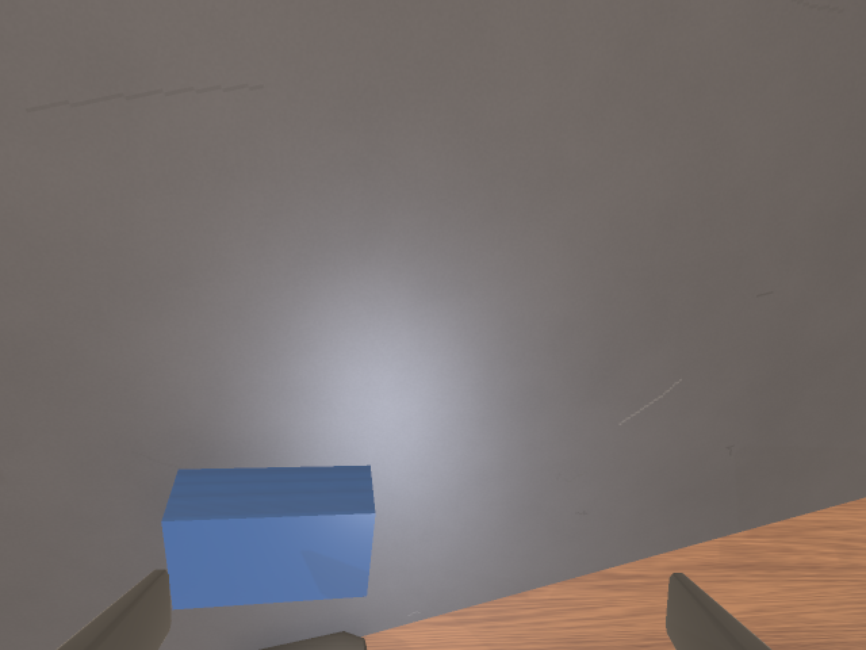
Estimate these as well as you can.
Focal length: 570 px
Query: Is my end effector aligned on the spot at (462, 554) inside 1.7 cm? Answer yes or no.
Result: no
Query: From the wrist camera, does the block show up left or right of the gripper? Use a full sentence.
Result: The side of the gripper that the block is on is the left.
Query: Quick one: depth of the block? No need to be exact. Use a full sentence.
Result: Relative to the camera, the block sits at a depth of 15 cm.
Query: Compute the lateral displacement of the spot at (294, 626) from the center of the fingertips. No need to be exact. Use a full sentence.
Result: The lateral shift required before the jaws line up with the spot at (294, 626) is 5 cm left.
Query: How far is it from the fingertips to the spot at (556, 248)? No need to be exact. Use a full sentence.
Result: From the end effector fingertips to the spot at (556, 248) it is 9 cm.
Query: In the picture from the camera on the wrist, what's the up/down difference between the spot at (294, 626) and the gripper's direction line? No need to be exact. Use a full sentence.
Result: In gripper coordinates, the vertical delta from the gripper's pointing axis to the spot at (294, 626) is 6 cm down.
